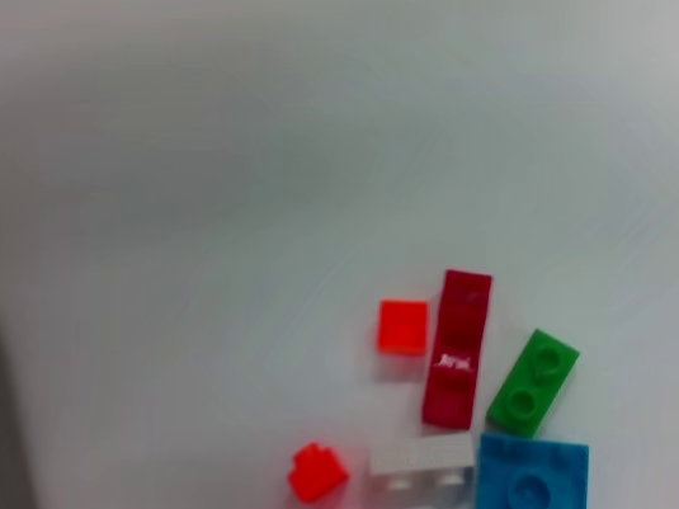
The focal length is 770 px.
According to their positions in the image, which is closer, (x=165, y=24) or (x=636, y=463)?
(x=636, y=463)

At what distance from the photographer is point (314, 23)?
0.965ft

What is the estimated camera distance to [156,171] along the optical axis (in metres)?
0.28

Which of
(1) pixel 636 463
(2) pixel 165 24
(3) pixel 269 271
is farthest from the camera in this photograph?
(2) pixel 165 24

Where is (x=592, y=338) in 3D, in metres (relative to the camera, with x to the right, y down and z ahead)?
(0.081, 0.027, 0.247)

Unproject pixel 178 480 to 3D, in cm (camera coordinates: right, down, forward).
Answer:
(-5.2, 7.3, 24.9)

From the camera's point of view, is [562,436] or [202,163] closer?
[562,436]

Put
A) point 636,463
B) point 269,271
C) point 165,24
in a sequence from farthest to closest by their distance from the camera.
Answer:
point 165,24 → point 269,271 → point 636,463

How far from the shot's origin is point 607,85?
0.27 meters

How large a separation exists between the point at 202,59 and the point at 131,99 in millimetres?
31

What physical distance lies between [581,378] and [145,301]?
5.82 inches

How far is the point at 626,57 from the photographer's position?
0.897 ft

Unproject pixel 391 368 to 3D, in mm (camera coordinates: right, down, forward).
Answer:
(17, 38, 252)

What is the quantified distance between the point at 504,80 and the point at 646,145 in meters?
0.05

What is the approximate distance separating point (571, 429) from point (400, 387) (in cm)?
5.5

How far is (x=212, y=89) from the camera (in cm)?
29.1

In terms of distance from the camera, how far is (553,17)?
0.28 m

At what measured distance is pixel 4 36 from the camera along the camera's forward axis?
309 millimetres

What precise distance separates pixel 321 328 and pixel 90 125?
4.65 inches

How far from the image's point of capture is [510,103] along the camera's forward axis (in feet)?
0.90

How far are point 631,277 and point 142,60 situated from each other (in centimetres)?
19.4

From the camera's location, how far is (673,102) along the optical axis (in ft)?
0.87
